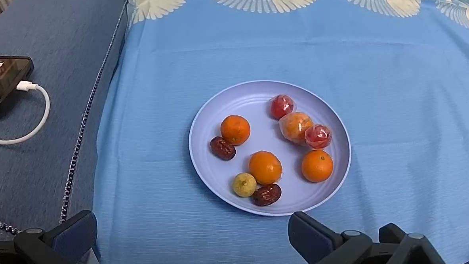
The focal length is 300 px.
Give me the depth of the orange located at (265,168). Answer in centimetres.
Roughly 31.2 centimetres from the viewpoint.
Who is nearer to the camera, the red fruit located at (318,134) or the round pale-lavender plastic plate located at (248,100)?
The nearer one is the red fruit.
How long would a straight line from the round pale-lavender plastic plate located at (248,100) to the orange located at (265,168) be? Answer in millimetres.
Straight line: 121 millimetres.
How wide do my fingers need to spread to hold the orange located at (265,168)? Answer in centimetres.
Somewhere near 4.0 centimetres.
